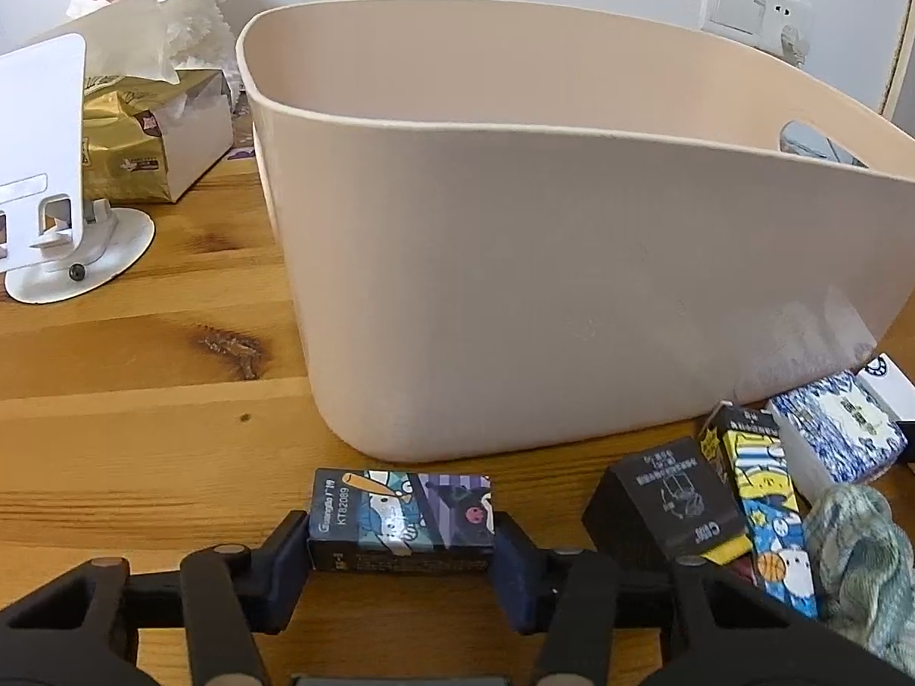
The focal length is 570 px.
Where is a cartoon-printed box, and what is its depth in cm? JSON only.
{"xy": [371, 518], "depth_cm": 14.1}
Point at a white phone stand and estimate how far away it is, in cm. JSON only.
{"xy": [57, 244], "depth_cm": 21.7}
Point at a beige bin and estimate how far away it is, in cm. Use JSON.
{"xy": [544, 224], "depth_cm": 10.8}
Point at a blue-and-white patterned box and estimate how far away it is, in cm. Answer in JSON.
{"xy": [838, 436], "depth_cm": 16.6}
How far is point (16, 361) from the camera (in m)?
0.22
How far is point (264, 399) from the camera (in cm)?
20.6
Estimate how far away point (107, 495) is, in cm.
17.4
